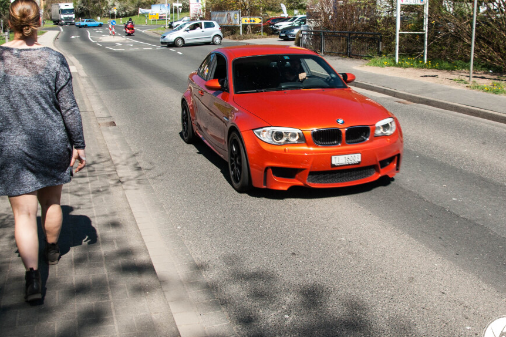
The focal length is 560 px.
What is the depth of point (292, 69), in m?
7.062
